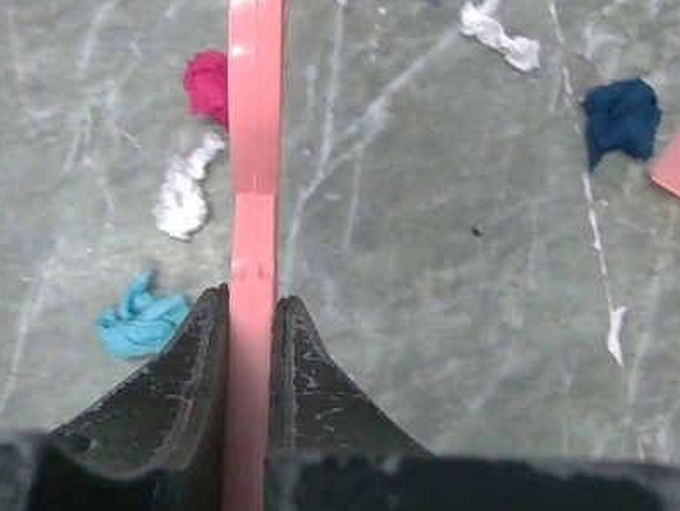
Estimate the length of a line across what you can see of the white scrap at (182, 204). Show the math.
True size ≈ 5.2 cm
Edges: (174, 237), (197, 146)
Apparent size = sqrt((197 - 174)^2 + (237 - 146)^2) = 94 px
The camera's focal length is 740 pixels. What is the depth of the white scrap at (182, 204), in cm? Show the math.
Depth = focal length * true size / apparent size = 740 * 5.2 / 94 = 40.9 cm
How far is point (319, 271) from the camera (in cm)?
40.9
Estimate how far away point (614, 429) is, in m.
0.401
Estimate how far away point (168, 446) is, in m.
0.076
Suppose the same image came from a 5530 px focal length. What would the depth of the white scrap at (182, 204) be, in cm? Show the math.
Depth = focal length * true size / apparent size = 5530 * 5.2 / 94 = 305.9 cm
